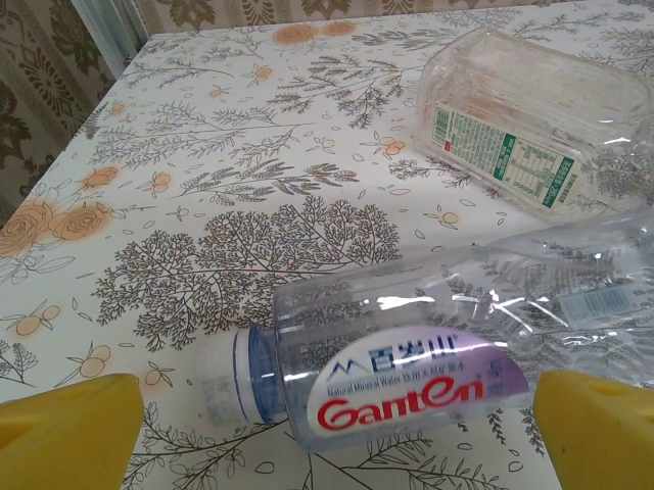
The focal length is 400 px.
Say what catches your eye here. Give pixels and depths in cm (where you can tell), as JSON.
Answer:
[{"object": "clear Ganten bottle", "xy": [409, 357]}, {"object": "green-and-white label", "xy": [501, 155], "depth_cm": 18.5}]

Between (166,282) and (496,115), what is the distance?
17.6cm

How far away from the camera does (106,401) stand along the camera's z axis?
0.081 meters

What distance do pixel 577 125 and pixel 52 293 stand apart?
0.260 meters

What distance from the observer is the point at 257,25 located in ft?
1.368

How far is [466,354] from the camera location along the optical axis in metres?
0.109

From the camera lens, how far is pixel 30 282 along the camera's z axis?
21.0cm

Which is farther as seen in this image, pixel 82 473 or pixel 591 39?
pixel 591 39

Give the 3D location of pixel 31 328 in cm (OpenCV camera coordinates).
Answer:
(-14.6, 4.0, 19.2)

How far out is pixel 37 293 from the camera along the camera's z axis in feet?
0.673

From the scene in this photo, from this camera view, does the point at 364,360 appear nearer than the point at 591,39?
Yes

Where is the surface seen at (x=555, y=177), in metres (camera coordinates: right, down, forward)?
(0.097, -0.030, 0.170)

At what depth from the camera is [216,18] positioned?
41.5 cm

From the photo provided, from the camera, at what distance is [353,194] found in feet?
0.734

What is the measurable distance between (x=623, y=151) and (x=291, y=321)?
0.146 meters

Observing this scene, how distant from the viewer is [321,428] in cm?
11.1

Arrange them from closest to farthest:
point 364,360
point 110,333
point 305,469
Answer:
point 364,360
point 305,469
point 110,333

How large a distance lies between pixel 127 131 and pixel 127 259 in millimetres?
126
